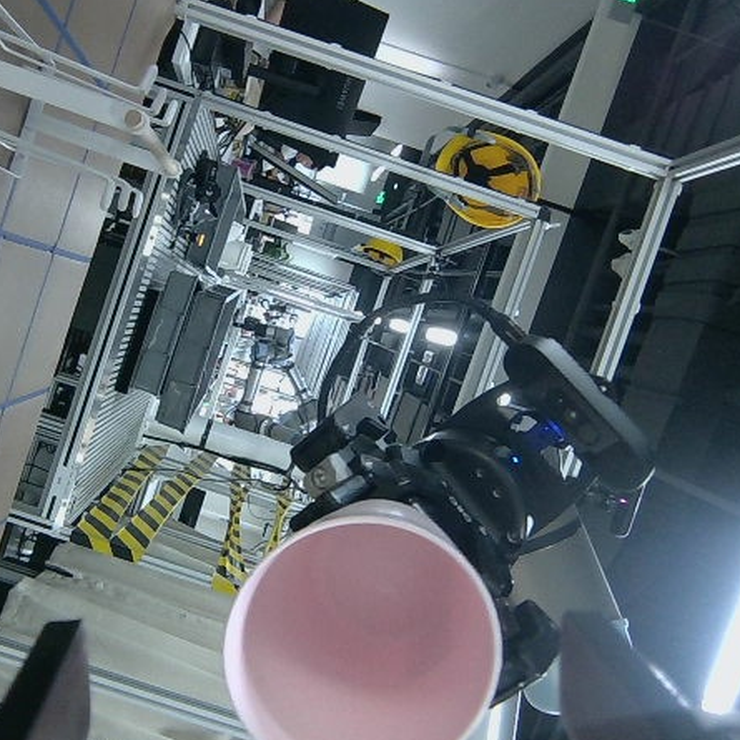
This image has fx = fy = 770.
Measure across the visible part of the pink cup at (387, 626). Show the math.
True size ≈ 8.1 cm
Opposite edges: (228, 626), (498, 626)
Size in the image = 498 - 228 = 270 px
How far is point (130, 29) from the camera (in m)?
1.124
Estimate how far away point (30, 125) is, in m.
0.858
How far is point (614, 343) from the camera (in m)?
1.397
